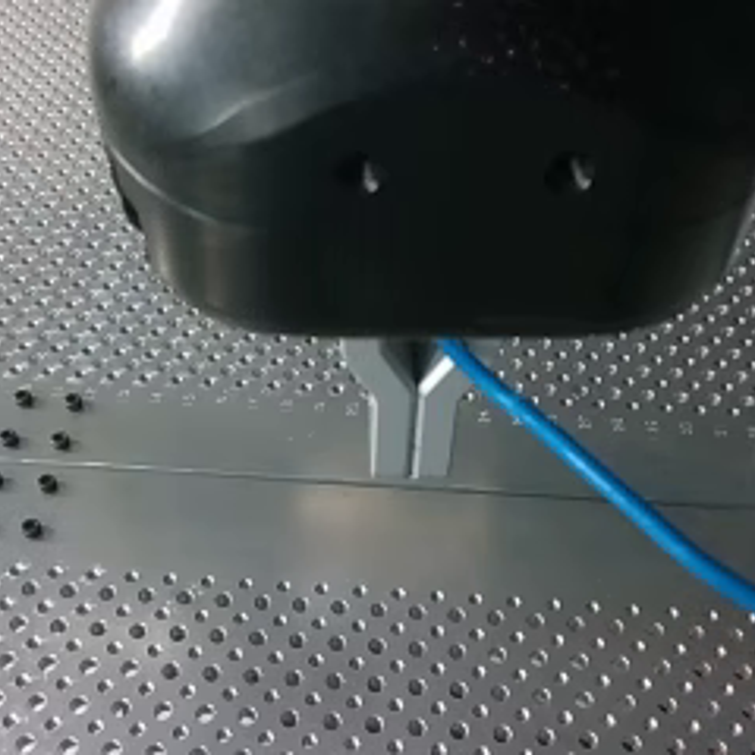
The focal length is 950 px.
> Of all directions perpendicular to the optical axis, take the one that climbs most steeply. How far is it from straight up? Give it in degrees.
approximately 47 deg
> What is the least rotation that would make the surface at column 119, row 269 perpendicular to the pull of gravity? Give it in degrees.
approximately 0 deg
